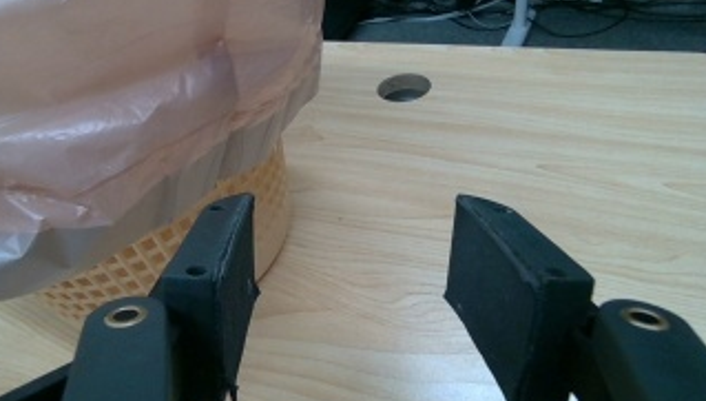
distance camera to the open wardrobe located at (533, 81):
Not found.
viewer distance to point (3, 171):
0.113 metres.
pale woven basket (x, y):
(131, 271)
